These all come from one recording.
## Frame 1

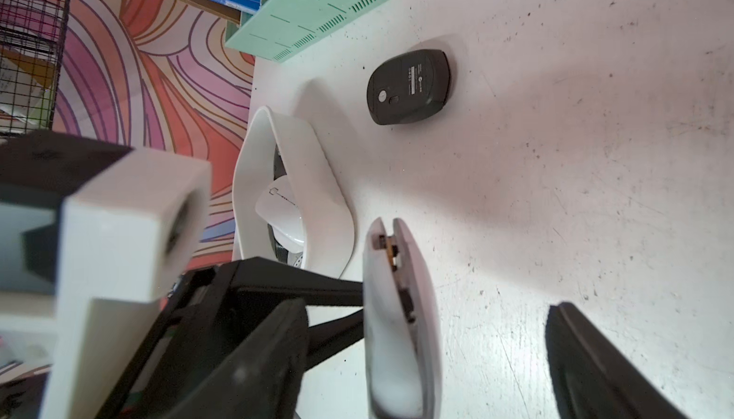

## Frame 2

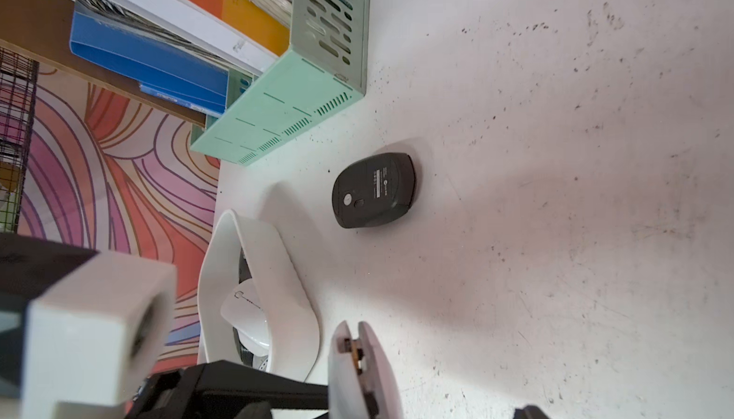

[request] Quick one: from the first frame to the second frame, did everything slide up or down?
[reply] Down
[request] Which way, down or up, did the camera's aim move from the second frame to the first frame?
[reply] Down
